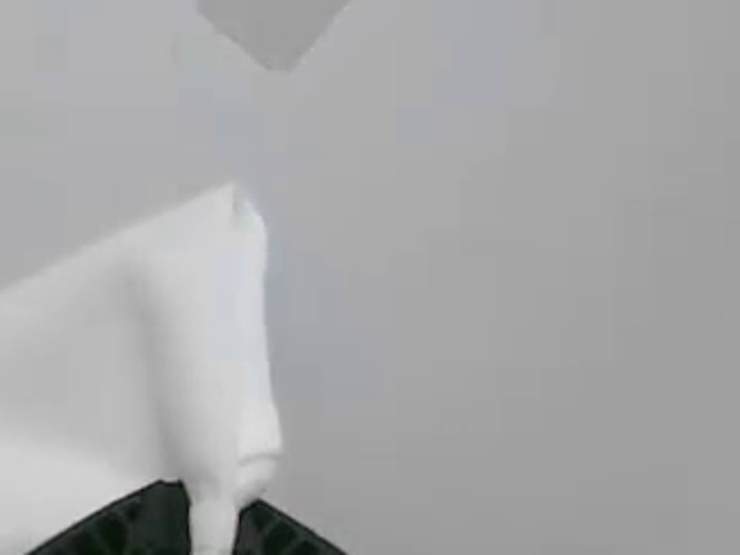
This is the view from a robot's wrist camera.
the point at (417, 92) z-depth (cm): 52
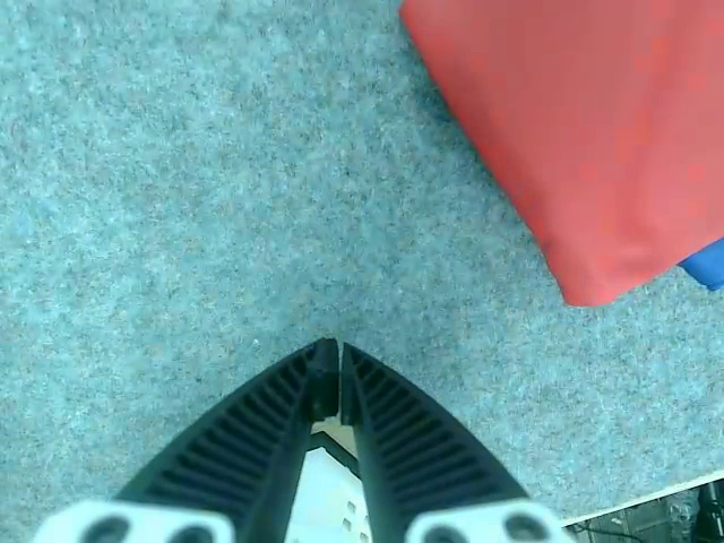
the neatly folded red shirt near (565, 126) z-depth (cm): 20
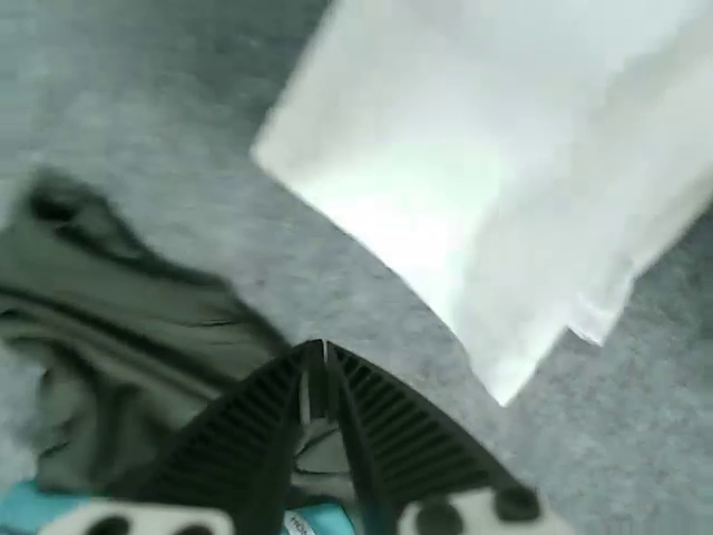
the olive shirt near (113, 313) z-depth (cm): 20
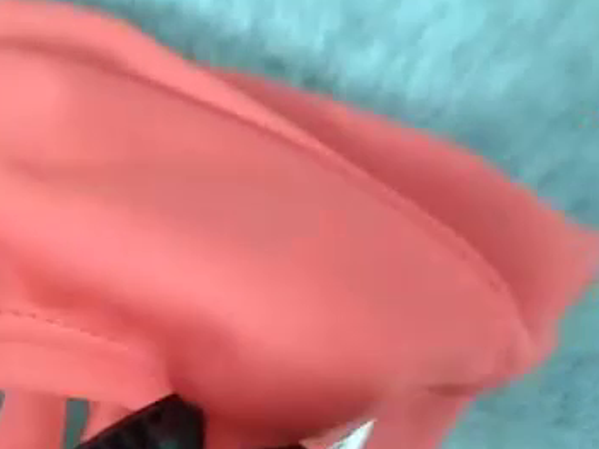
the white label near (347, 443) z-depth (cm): 14
